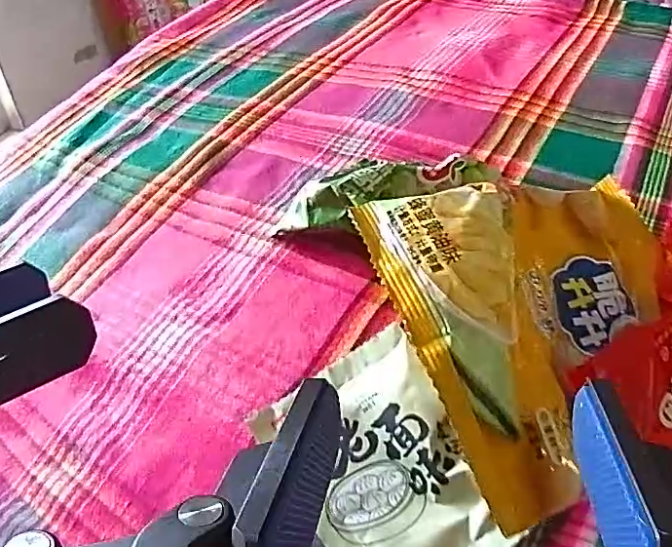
### depth of point (106, 92)
(Unit: centimetres) Spell it out.
thirty-nine centimetres

### depth of point (165, 230)
(Unit: centimetres) Spell it out.
twenty-seven centimetres

### depth of point (243, 501)
(Unit: centimetres) Spell it out.
nine centimetres

### depth of point (365, 533)
(Unit: centimetres) Spell it out.
fifteen centimetres

### depth of point (346, 83)
(Unit: centimetres) Spell it out.
thirty-four centimetres

### depth of point (315, 312)
(Unit: centimetres) Spell it out.
twenty-two centimetres

